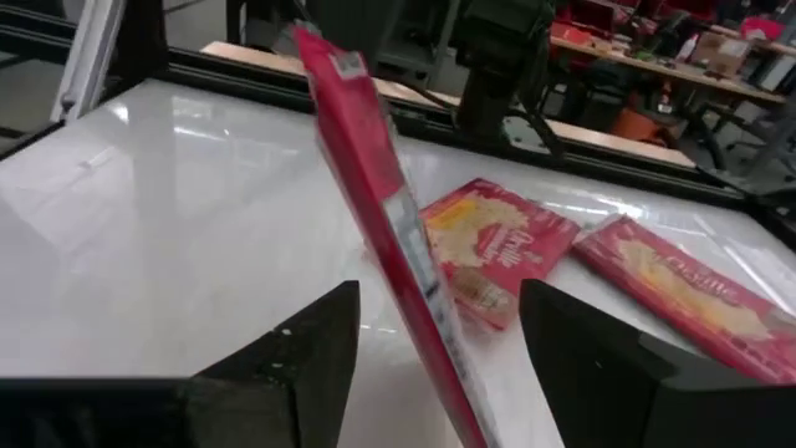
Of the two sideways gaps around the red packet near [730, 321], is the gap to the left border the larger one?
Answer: yes
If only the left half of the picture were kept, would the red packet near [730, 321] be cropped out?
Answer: yes
